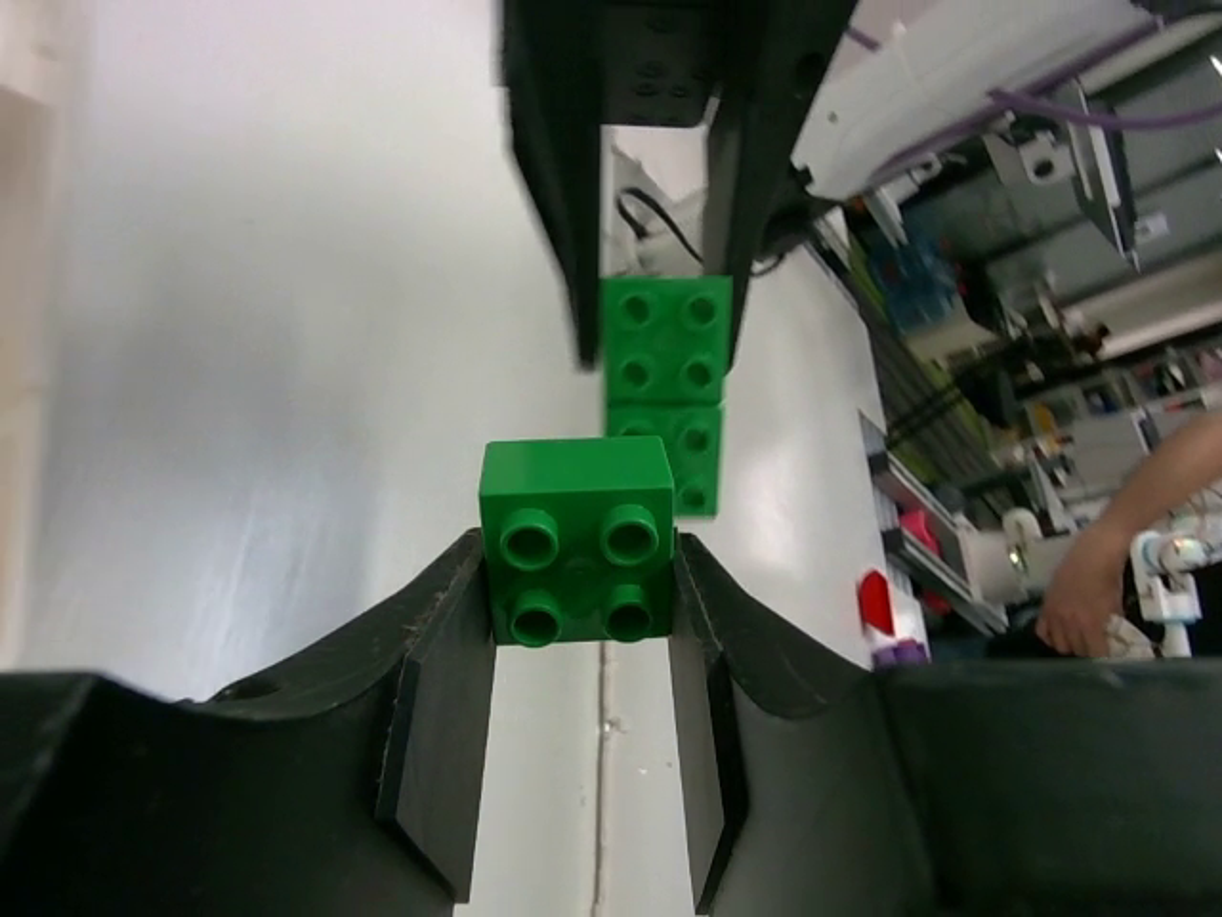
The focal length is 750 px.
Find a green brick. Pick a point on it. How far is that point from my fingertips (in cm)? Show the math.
Where the fingertips would meet: pixel (584, 552), depth ≈ 14.9 cm
Green brick: pixel (575, 511), depth ≈ 11.8 cm
Forward = object depth - fingertip depth = 11.8 - 14.9 = -3.1 cm
Right of the fingertips ≈ 0.0 cm
Down from the fingertips ≈ -1.0 cm
Distance = sqrt(forward^2 + right^2 + down^2) = sqrt((-3.1)^2 + 0.0^2 + (-1.0)^2) = 3.3 cm
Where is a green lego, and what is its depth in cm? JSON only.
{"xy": [690, 430], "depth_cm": 19.6}
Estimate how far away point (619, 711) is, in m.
0.423
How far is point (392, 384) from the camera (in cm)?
37.1
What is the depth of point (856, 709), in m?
0.040
